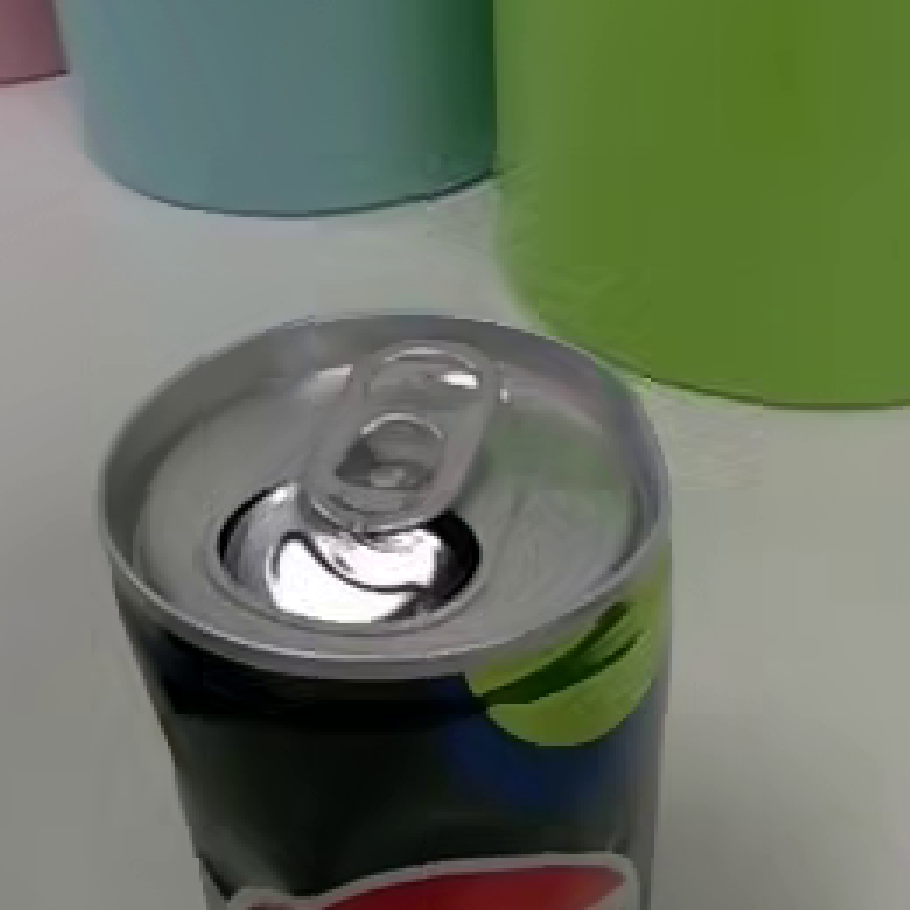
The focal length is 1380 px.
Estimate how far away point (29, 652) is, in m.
0.25
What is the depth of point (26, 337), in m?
0.34
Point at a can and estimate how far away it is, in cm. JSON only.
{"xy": [404, 663], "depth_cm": 10.8}
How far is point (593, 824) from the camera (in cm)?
12.5
